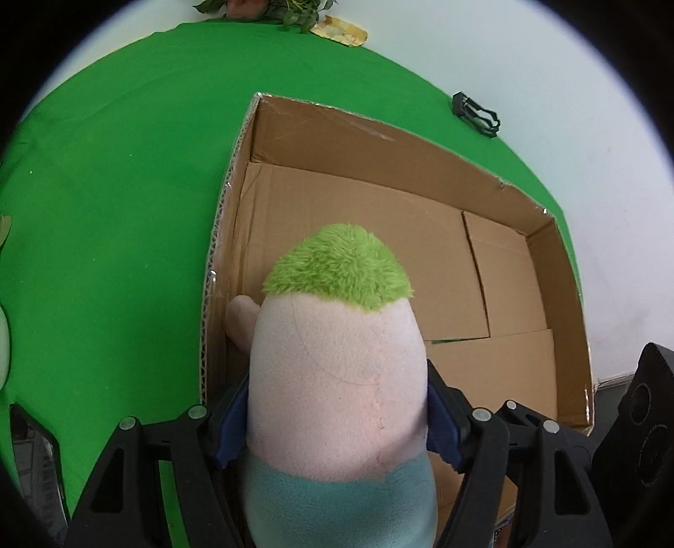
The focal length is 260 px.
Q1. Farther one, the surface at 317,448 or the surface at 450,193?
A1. surface at 450,193

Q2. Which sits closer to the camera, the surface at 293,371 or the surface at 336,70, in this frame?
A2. surface at 293,371

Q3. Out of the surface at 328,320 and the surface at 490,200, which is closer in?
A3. surface at 328,320

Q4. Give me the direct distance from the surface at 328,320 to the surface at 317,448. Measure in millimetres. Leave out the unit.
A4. 45

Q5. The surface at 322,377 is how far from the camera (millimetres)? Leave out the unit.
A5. 81

